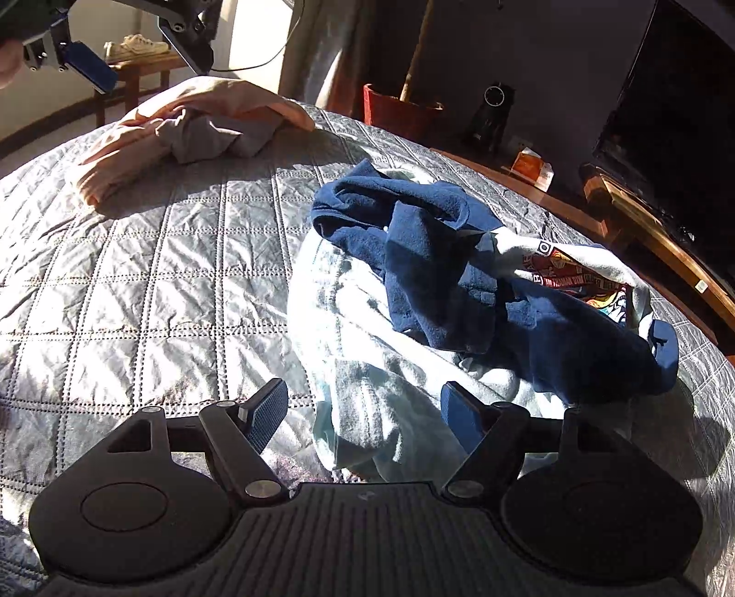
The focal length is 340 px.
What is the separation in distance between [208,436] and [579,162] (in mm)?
1216

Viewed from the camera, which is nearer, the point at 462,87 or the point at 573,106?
the point at 573,106

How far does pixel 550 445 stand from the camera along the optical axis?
0.235ft

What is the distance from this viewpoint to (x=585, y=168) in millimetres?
905

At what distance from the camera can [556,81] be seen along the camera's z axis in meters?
0.760

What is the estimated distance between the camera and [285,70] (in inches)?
35.63

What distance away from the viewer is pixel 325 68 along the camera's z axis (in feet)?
2.952

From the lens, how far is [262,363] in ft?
0.609

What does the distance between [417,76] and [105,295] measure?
100.7 centimetres

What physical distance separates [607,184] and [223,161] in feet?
3.253

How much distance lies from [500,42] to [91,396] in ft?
3.977

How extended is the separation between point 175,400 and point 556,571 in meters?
0.178

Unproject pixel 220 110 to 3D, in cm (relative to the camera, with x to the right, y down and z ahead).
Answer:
(-17.3, -23.5, 33.4)

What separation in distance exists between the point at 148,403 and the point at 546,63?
3.911 ft

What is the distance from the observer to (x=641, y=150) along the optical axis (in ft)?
2.208

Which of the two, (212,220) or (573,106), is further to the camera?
(573,106)

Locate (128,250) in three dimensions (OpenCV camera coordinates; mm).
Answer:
(-183, -45, 216)

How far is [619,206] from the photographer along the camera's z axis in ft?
2.268

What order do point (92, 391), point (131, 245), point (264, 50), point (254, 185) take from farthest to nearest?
point (264, 50) → point (254, 185) → point (131, 245) → point (92, 391)

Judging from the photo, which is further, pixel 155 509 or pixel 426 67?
pixel 426 67

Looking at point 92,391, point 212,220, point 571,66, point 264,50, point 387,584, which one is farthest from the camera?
point 264,50

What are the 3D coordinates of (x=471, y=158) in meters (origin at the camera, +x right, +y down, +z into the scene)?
(0.309, -0.442, 0.914)

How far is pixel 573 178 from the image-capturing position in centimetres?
93.8
